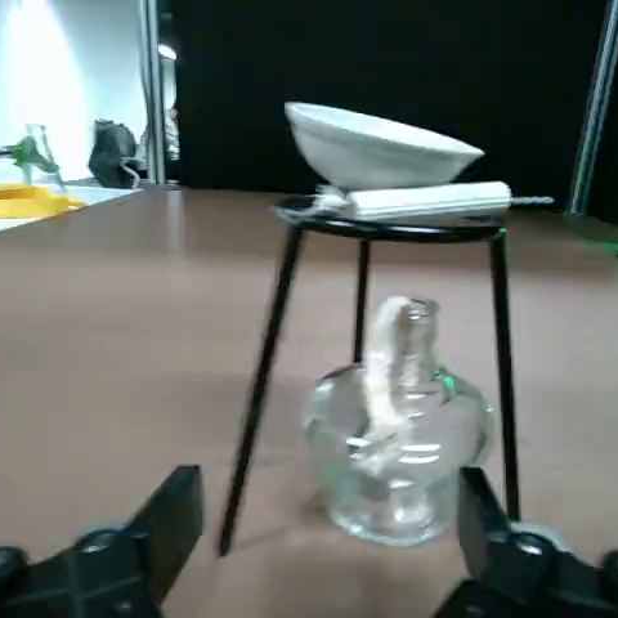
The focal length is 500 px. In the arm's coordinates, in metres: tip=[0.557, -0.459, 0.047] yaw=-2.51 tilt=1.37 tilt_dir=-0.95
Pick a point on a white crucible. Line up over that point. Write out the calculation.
White crucible: pixel (376, 143)
Where the gripper would land: (327, 599)
Error right in the image: about 0.007 m
Error up in the image: about 0.028 m
Image right, in the arm's axes = (cos(yaw), sin(yaw)) = (cos(-2.51), sin(-2.51)) = (-0.807, -0.590)
Image up, in the arm's axes = (-sin(yaw), cos(yaw)) = (0.590, -0.807)
Move = error right * image right + error up * image up = 0.007 * (-0.807, -0.590) + 0.028 * (0.590, -0.807) = (0.011, -0.027) m
New position = tip + move = (0.557, -0.459) + (0.011, -0.027) = (0.568, -0.486) m
Length of the move = sqrt(0.011^2 + (-0.027)^2) = 0.029 m
Lined up before the move (within 0.02 m)? 0.029 >= 0.02, so no
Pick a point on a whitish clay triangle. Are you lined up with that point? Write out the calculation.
Whitish clay triangle: pixel (428, 198)
Where the gripper would land: (327, 599)
Error right in the image: about 0.024 m
Error up in the image: about 0.024 m
Image right, in the arm's axes = (cos(yaw), sin(yaw)) = (cos(-2.51), sin(-2.51)) = (-0.807, -0.590)
Image up, in the arm's axes = (-sin(yaw), cos(yaw)) = (0.590, -0.807)
Move = error right * image right + error up * image up = 0.024 * (-0.807, -0.590) + 0.024 * (0.590, -0.807) = (-0.005, -0.034) m
New position = tip + move = (0.557, -0.459) + (-0.005, -0.034) = (0.552, -0.493) m
Length of the move = sqrt((-0.005)^2 + (-0.034)^2) = 0.034 m
Lined up (within 0.02 m)? 0.034 >= 0.02, so no
